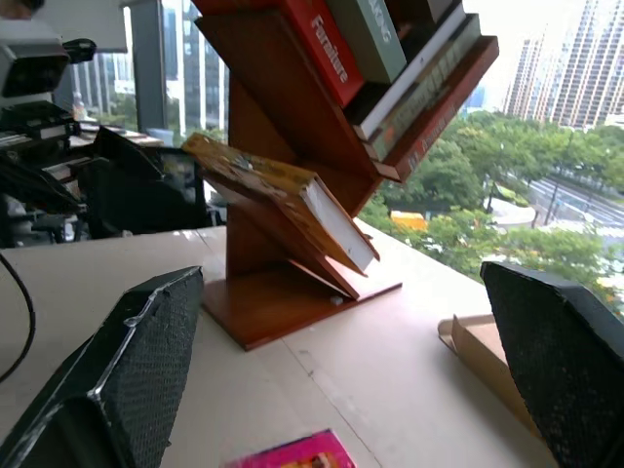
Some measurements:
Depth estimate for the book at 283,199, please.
33.7 centimetres
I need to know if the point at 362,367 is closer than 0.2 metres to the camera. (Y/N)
N
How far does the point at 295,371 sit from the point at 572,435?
37.4 centimetres
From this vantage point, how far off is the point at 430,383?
41.1 centimetres
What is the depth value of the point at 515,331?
8.6 centimetres
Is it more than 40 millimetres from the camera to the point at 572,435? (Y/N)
Y
